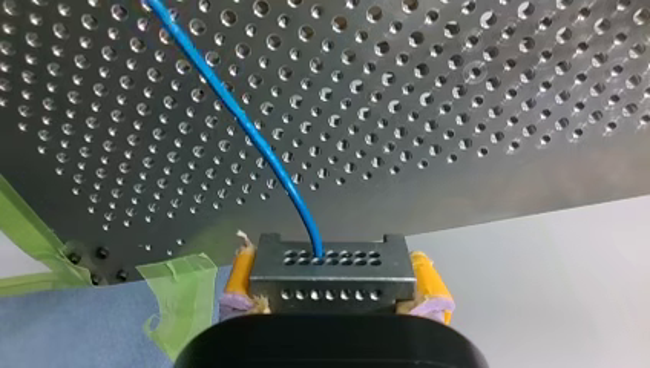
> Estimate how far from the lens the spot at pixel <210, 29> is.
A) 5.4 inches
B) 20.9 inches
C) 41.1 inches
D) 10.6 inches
D
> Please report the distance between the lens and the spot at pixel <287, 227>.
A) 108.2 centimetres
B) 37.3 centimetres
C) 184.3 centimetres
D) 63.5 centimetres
B
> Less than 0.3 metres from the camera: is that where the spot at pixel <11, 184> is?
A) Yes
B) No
B
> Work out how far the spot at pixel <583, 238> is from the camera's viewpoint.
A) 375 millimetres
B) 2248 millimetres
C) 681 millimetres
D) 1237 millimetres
A
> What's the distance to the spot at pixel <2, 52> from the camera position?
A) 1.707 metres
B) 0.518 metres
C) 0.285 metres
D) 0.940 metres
C
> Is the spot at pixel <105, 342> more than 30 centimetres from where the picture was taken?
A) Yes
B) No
A
